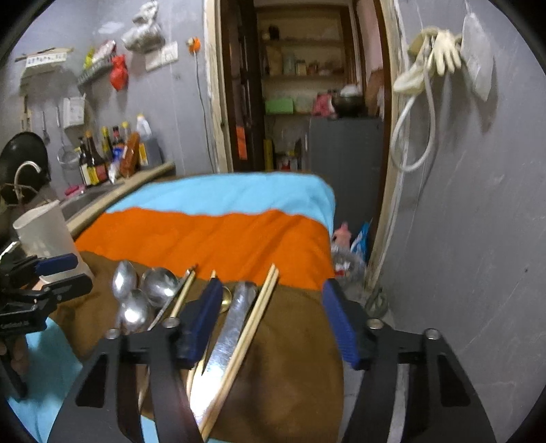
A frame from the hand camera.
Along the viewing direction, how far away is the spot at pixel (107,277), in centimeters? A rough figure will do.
22 cm
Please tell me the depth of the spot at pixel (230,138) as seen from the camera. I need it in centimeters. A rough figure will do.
83 cm
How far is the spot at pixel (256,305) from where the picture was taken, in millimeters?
184 mm
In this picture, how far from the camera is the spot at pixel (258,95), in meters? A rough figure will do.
1.44 m
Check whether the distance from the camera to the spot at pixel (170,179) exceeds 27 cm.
Yes
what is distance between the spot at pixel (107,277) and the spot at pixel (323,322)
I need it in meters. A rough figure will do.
0.29 m
